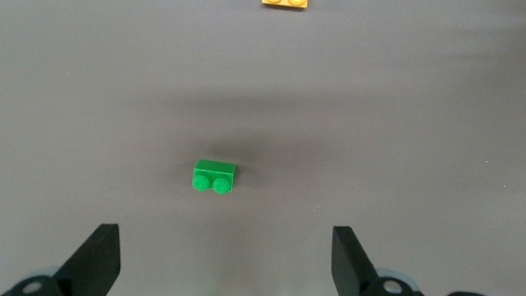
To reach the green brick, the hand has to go left.
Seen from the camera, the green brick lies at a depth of 55.9 cm.
